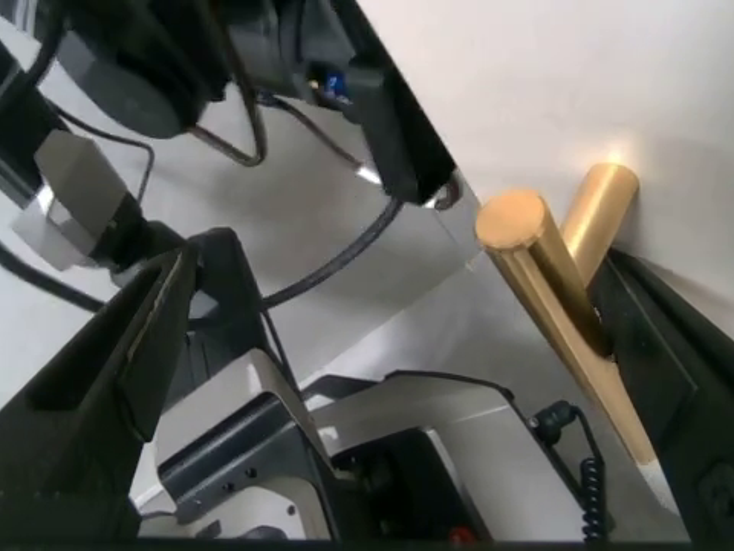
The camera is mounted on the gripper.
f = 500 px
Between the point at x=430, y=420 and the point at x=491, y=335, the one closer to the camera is the point at x=430, y=420.
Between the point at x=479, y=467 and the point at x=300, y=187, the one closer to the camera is the point at x=479, y=467.
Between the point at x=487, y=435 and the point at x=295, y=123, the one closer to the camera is the point at x=487, y=435.
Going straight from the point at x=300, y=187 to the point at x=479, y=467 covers 43.7 cm.
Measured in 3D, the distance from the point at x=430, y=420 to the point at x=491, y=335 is 30.4 cm.
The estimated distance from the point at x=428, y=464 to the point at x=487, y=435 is 7.4 cm.
